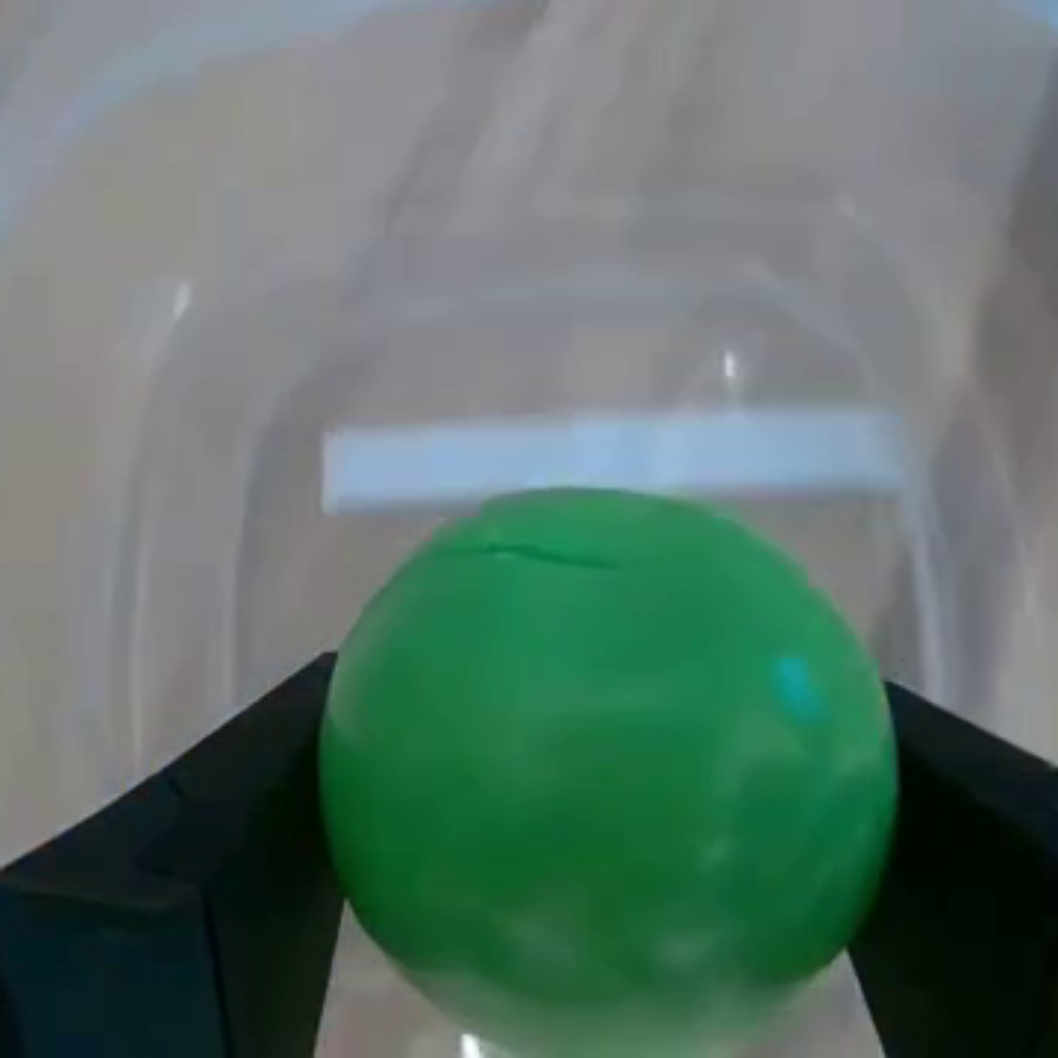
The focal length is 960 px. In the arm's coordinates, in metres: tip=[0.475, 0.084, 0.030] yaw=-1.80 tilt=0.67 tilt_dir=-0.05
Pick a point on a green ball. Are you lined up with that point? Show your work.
Green ball: at (603, 771)
Going straight down, the gripper lands at: (587, 695)
Offset right in the picture ≈ 0.002 m
Offset up in the picture ≈ -0.011 m
Picture right, in the arm's axes = (cos(yaw), sin(yaw)) = (cos(-1.80), sin(-1.80)) = (-0.227, -0.974)
Picture up, in the arm's axes = (-sin(yaw), cos(yaw)) = (0.974, -0.227)
Move = offset right × picture right + offset up × picture up = 0.002 × (-0.227, -0.974) + (-0.011) × (0.974, -0.227) = (-0.011, 0.001) m
Target = tip + move = (0.475, 0.084) + (-0.011, 0.001) = (0.464, 0.085) m
Length of the move = √((-0.011)² + 0.001²) = 0.011 m
Lined up (within 0.02 m)? 0.011 < 0.02, so yes
